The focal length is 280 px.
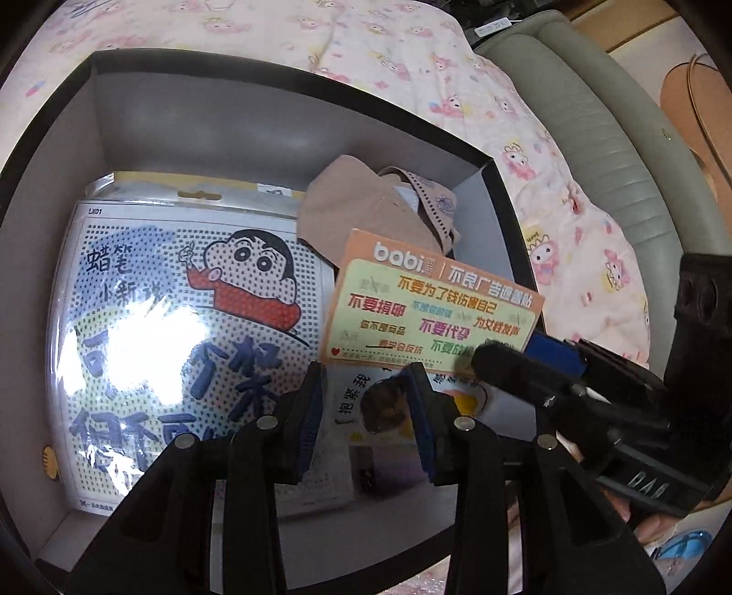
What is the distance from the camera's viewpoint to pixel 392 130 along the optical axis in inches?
6.22

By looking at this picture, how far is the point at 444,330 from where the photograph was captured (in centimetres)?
11.9

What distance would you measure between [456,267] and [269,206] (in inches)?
4.53

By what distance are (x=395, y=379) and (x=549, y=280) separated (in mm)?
352

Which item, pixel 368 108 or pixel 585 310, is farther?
pixel 585 310

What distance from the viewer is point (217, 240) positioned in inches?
5.13

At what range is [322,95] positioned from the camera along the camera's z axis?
125 millimetres

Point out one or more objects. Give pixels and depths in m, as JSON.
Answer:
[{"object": "folded beige cloth", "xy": [366, 206], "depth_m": 0.171}, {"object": "orange sticker card", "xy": [435, 302], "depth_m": 0.113}, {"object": "cartoon bead-art pack", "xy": [183, 321], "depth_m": 0.113}, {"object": "black box", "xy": [499, 183], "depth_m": 0.189}]

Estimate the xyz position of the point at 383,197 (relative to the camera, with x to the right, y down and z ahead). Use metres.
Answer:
(0.011, -0.066, 0.176)

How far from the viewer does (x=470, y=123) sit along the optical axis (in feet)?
1.349

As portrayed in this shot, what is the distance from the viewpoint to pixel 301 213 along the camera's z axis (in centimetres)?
15.5

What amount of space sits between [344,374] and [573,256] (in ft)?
1.429

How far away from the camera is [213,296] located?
123 millimetres

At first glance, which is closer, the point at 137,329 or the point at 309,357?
the point at 137,329

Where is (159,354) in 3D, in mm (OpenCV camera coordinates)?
(-96, 26, 103)

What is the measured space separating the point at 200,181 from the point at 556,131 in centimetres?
93.5

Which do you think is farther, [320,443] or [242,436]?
[320,443]

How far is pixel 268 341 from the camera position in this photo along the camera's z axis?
0.434 feet
